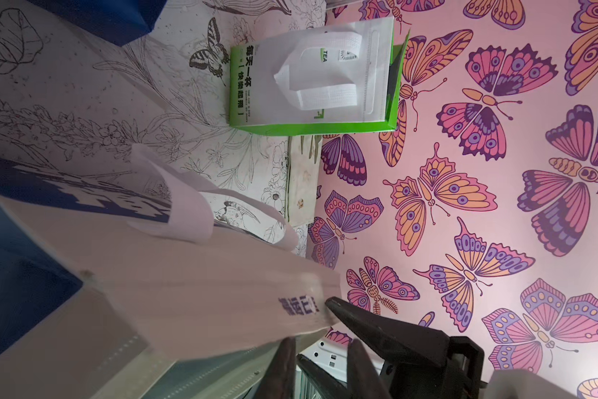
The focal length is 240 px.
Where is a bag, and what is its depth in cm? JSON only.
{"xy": [315, 80], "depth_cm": 33.9}
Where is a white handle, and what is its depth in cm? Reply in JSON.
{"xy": [334, 96], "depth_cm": 31.3}
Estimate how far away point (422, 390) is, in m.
0.150
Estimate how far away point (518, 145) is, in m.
0.523
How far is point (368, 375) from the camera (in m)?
0.074
